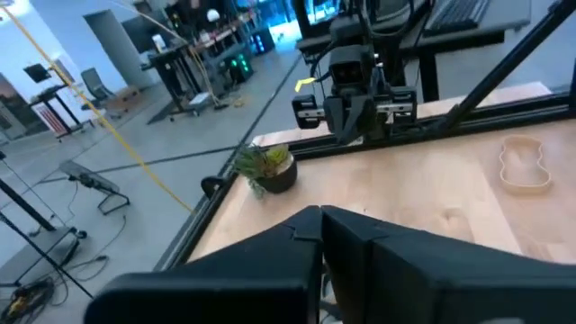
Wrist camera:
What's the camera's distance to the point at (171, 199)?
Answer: About 2.632m.
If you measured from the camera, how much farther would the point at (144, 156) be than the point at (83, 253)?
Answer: About 1.383m.
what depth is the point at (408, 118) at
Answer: About 0.418m.
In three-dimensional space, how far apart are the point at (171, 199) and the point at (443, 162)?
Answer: About 2.512m.
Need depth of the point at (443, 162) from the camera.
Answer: About 0.545m.
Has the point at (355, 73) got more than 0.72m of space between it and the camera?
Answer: Nope.
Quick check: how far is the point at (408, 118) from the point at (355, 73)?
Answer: About 0.099m.
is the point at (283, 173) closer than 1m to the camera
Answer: Yep.
